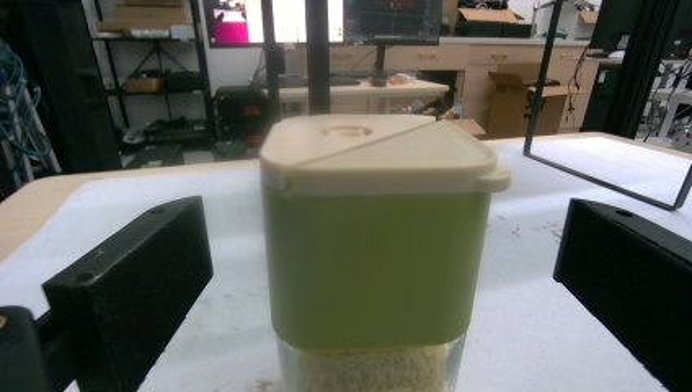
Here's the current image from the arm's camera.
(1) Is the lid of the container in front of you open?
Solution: No, it's closed
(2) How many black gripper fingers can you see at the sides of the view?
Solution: Two
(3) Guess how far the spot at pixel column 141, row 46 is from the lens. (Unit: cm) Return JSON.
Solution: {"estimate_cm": 271.4}
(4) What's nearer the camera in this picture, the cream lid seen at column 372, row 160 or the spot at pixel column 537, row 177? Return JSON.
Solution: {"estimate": "cream lid seen at column 372, row 160"}
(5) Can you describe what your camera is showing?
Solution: A green container with a cream lid and a clear lower part holding rice-like grains stands on a white-covered table between two black gripper fingers, with shelves, screens and cardboard boxes in the background.
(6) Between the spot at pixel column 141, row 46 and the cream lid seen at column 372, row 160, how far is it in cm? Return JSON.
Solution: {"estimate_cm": 328.4}
